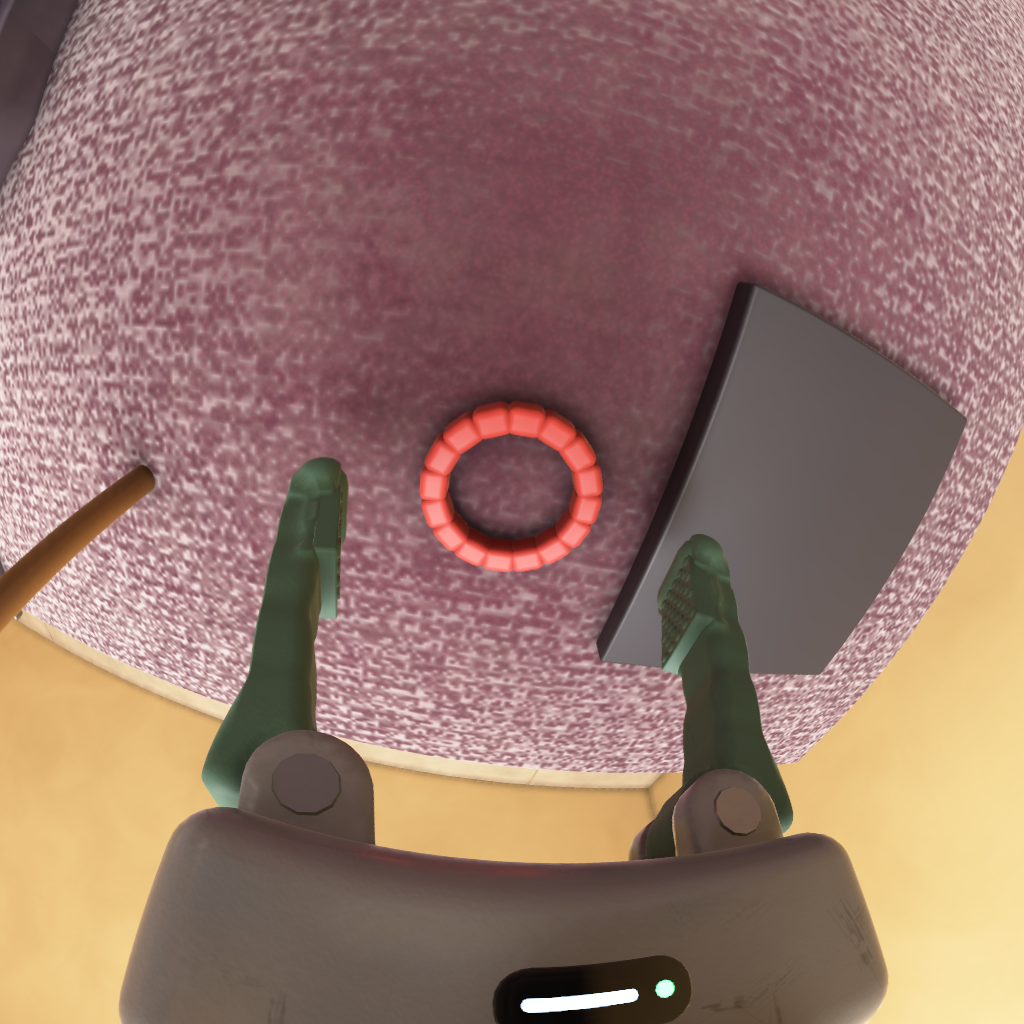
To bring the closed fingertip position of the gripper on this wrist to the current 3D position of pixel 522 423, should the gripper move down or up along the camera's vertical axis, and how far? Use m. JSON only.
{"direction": "up", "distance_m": 0.036}

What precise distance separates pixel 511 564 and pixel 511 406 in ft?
0.200

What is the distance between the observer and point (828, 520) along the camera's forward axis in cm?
16.2

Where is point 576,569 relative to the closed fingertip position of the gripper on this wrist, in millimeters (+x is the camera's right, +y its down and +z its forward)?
(26, 17, 53)

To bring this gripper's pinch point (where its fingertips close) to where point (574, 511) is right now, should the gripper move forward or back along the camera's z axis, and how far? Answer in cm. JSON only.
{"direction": "forward", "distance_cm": 2.7}

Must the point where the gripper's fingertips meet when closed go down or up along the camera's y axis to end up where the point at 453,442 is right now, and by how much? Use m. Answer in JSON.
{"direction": "up", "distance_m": 0.031}

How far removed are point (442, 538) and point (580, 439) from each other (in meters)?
0.062

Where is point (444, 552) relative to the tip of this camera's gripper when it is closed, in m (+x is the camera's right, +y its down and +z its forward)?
(-0.029, 0.009, 0.048)

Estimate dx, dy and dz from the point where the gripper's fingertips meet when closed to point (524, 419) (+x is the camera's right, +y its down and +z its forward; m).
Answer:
(0.003, -0.038, 0.009)

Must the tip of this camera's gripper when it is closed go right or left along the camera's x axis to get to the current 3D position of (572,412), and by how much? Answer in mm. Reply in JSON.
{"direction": "right", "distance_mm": 20}

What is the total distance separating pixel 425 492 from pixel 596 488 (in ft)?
0.198

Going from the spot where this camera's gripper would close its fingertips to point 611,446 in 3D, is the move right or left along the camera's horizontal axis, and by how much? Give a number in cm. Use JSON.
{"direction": "right", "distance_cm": 3.6}

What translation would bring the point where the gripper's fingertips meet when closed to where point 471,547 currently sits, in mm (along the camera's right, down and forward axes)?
(-16, 6, 33)

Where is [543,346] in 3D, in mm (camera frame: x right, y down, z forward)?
(11, -56, 144)

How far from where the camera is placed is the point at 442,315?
0.139 m

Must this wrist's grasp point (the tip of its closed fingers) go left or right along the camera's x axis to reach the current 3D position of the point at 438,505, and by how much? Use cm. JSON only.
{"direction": "left", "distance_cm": 2.7}

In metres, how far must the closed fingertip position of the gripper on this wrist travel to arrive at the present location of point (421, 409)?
0.058

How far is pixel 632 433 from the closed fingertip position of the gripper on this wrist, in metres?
0.061

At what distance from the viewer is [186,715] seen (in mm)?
1402

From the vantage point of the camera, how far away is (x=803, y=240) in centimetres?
12.1
